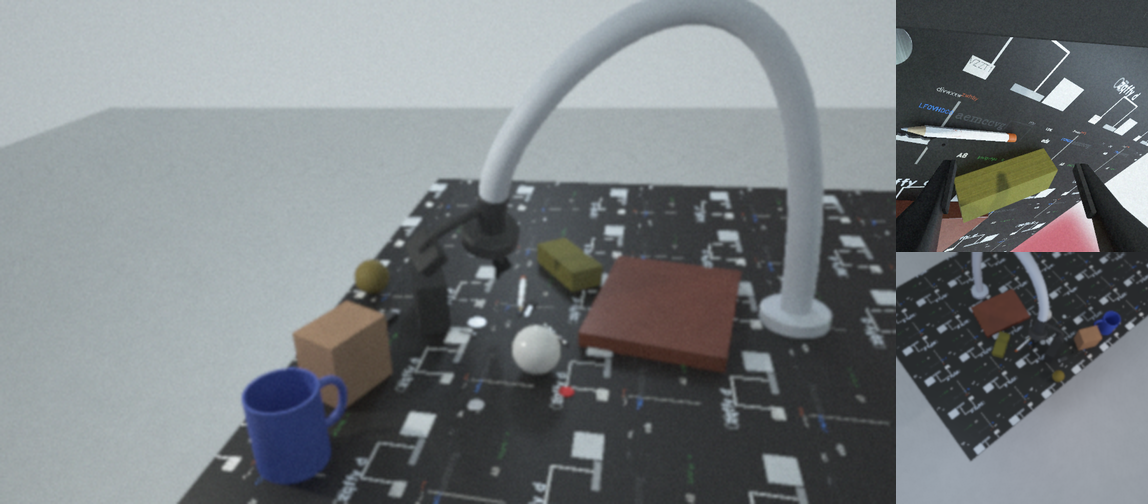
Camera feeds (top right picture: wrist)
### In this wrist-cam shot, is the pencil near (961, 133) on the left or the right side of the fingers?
Left

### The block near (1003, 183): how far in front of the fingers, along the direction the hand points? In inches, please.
2.3 in

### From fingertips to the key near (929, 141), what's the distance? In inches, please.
3.7 in

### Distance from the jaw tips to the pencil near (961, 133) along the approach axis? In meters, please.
0.056 m

